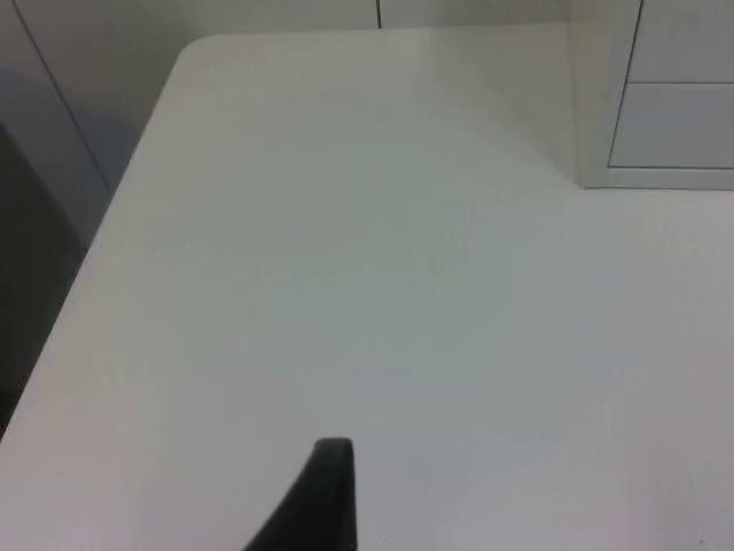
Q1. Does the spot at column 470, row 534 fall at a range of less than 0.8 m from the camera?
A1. Yep

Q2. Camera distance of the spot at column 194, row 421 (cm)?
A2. 44.9 cm, roughly.

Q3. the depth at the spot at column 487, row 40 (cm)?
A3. It's about 72.5 cm away.

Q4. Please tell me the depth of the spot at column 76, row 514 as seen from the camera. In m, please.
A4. Its depth is about 0.412 m.

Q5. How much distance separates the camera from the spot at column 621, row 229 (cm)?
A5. About 53.4 cm.

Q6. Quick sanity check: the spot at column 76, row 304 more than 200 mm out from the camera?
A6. Yep

